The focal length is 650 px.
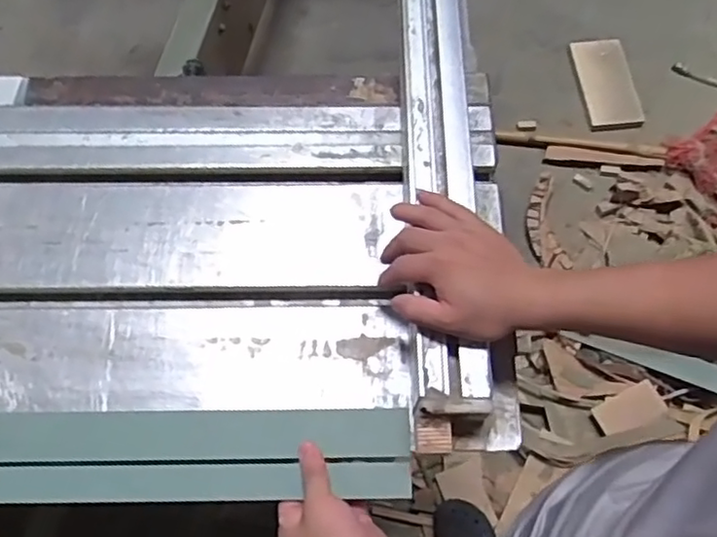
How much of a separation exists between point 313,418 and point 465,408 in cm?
13.5

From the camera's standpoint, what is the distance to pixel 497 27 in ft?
5.947

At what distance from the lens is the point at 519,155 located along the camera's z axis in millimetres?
1630

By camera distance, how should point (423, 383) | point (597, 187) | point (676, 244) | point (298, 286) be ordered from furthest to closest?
point (597, 187) → point (676, 244) → point (298, 286) → point (423, 383)

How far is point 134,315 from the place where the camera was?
60.1 cm

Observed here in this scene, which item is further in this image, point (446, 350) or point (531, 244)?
point (531, 244)

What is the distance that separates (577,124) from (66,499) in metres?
1.483

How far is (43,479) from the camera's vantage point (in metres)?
0.541

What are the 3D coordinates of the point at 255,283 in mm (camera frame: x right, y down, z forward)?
(-97, 14, 616)

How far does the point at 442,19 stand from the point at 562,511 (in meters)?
0.462

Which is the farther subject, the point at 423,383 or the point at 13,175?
the point at 13,175

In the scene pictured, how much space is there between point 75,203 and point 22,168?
71 mm

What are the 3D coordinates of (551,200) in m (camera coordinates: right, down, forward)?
(0.469, -0.165, 1.589)

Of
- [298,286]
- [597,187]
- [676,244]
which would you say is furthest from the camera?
[597,187]

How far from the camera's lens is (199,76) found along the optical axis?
0.702 metres

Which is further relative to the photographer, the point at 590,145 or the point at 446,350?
the point at 590,145

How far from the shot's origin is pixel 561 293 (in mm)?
497

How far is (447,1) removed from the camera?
63.3cm

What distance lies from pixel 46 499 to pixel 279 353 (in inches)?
8.68

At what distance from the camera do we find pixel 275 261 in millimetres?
626

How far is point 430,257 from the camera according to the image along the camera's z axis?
528 millimetres

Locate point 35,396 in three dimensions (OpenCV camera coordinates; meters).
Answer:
(-0.281, 0.111, 0.574)
